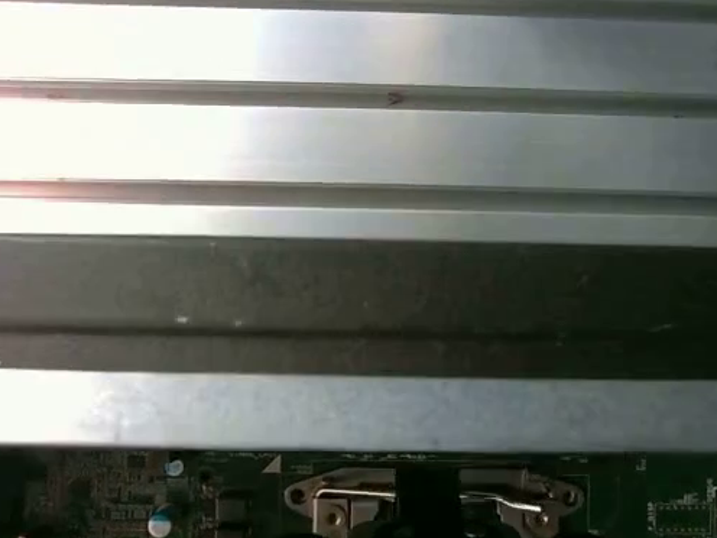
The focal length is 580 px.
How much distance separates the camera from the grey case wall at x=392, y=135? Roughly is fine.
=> Estimated at 227 millimeters.
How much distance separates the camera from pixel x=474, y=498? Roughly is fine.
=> Estimated at 192 millimeters.
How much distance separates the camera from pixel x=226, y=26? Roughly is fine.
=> Estimated at 230 millimeters.
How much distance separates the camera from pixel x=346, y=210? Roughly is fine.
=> Estimated at 228 millimeters.
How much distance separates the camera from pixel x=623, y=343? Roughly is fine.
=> Estimated at 50 millimeters.
